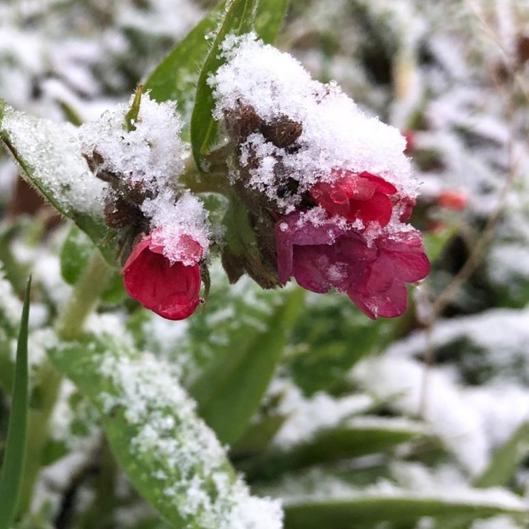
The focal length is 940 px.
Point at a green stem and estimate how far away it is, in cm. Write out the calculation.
Pixel: (52, 376)
Endpoints: (18, 510), (96, 249)
Size in pixels = sqrt((96 - 18)^2 + (510 - 249)^2) = 272 px
Real size: about 4.6 cm
Depth = focal length * real size / size in pixels = 940 * 4.6 / 272 = 15.9 cm
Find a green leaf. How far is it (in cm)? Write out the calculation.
Pixel: (334, 445)
Endpoints: (240, 469), (418, 424)
Size in pixels = sqrt((418 - 240)^2 + (469 - 424)^2) = 184 px
Real size: about 4.0 cm
Depth = focal length * real size / size in pixels = 940 * 4.0 / 184 = 20.4 cm
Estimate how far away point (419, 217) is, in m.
0.26
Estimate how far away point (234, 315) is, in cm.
18.8
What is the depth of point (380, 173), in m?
0.11
